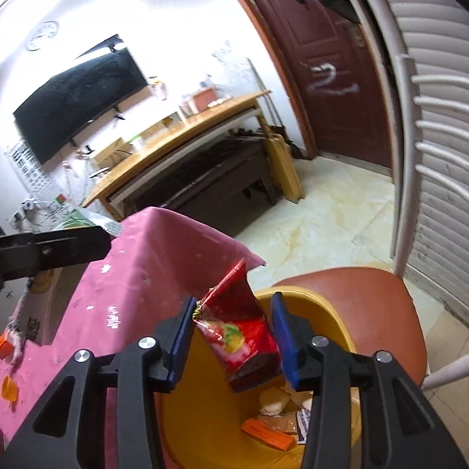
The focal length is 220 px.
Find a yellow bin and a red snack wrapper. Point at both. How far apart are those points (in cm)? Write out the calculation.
Yellow bin: at (325, 307), depth ≈ 21.1 cm
Red snack wrapper: at (242, 332), depth ≈ 10.1 cm
Difference across the image ≈ 9.5 cm
Depth difference = 21.1 - 10.1 = 11.0 cm
Total distance = √(difference across the image² + depth difference²) = √(9.5² + 11.0²) = 14.5 cm
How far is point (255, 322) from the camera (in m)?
0.106
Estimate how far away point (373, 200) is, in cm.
113.1
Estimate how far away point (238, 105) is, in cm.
97.6
